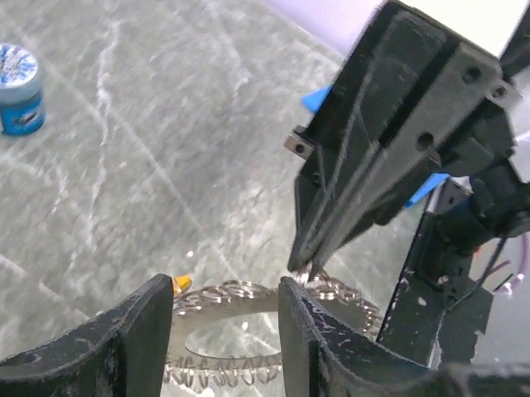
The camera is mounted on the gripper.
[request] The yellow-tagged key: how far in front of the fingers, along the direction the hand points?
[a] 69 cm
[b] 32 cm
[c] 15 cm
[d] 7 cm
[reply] [c] 15 cm
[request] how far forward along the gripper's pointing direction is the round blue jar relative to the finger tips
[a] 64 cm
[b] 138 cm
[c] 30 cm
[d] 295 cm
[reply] [c] 30 cm
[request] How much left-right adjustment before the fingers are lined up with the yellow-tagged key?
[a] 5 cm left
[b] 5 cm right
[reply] [a] 5 cm left
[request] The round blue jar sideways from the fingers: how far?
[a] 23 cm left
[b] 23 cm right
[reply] [a] 23 cm left
